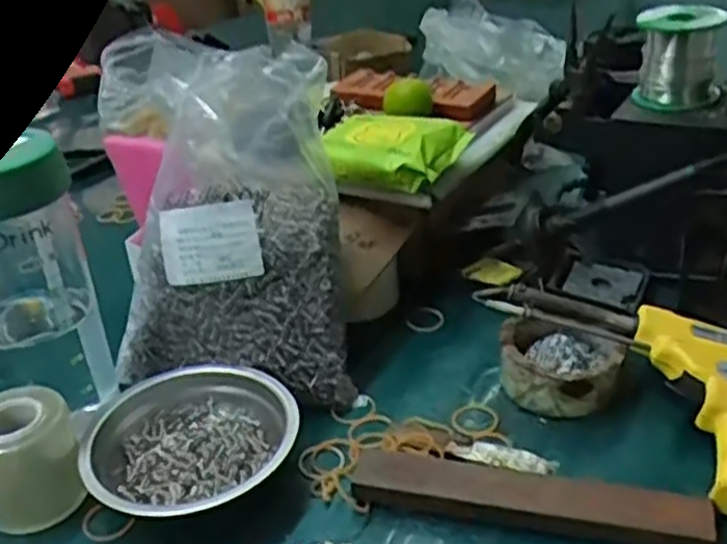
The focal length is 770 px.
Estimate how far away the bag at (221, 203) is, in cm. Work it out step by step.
Edges: (298, 45), (300, 399)
Physical size ≈ 24.8 cm
Size in pixels = sqrt((300 - 298)^2 + (399 - 45)^2) = 354 px
Distance = focal length * physical size / size in pixels = 770 * 24.8 / 354 = 53.9 cm
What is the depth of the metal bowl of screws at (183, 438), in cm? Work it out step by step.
Edges: (78, 470), (299, 412)
Physical size ≈ 14.4 cm
Size in pixels = sqrt((299 - 78)^2 + (470 - 412)^2) = 228 px
Distance = focal length * physical size / size in pixels = 770 * 14.4 / 228 = 48.6 cm
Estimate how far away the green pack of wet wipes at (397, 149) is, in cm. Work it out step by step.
Edges: (322, 134), (467, 145)
Physical size ≈ 12.1 cm
Size in pixels = sqrt((467 - 322)^2 + (145 - 134)^2) = 145 px
Distance = focal length * physical size / size in pixels = 770 * 12.1 / 145 = 64.3 cm
